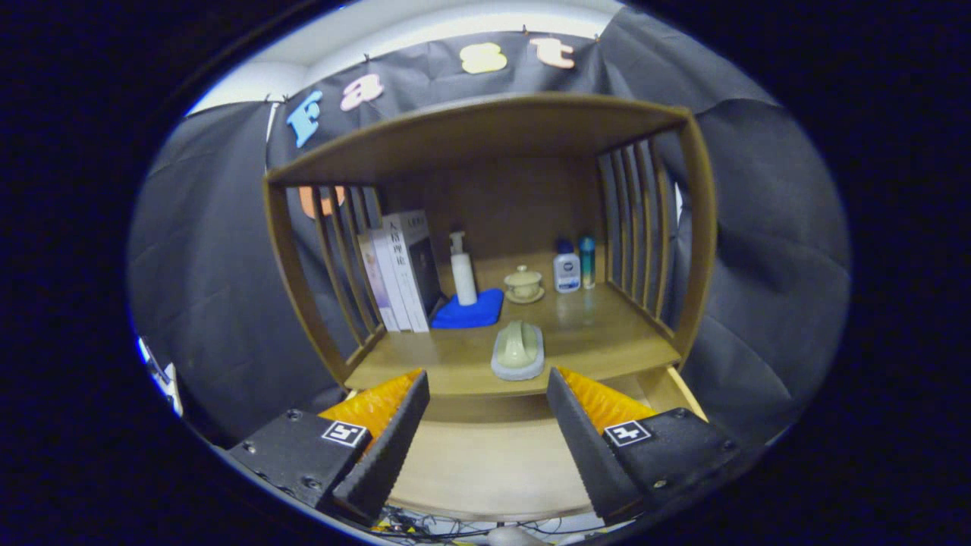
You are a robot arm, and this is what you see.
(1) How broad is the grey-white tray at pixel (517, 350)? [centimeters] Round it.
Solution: 7cm
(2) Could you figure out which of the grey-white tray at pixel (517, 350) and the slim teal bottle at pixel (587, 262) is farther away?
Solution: The slim teal bottle
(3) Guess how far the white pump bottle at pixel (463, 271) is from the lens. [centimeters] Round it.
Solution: 55cm
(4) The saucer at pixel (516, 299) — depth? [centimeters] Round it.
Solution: 55cm
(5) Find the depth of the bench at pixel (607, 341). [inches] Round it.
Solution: 14in
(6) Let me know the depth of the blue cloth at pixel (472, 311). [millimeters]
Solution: 511mm
